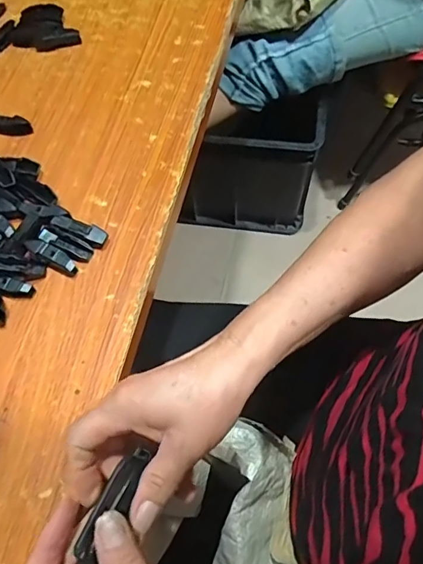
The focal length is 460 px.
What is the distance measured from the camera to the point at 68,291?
1.345 ft

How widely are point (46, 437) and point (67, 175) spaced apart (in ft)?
0.814

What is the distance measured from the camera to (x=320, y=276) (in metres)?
0.316

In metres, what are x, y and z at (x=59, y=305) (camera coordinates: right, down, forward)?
(-0.133, 0.020, 0.405)

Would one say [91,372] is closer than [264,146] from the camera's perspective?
Yes

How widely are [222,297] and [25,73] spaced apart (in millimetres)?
663

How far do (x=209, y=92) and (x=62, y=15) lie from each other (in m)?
0.217

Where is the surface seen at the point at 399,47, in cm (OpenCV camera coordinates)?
(30.0, -37.5, 73.2)

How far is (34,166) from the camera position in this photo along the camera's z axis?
1.493 feet

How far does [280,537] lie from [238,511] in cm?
5.1

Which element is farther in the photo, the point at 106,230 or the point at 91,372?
the point at 106,230

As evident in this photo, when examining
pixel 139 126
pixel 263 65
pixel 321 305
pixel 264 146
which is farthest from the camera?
pixel 264 146

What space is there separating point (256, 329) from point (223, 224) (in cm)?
79.9

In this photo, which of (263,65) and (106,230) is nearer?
(106,230)

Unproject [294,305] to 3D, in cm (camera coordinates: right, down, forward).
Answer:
(5.6, 1.6, 30.8)

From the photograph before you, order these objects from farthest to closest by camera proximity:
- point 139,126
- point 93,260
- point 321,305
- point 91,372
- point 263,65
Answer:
point 263,65 > point 139,126 > point 93,260 > point 91,372 > point 321,305

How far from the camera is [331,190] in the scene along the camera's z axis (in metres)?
1.119

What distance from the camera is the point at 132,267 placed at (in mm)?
417

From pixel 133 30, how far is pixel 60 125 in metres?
0.157

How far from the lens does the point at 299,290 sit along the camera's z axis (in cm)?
31.3

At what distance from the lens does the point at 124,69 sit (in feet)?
1.699

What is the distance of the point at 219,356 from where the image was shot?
0.974ft

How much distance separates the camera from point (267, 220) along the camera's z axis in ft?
3.539
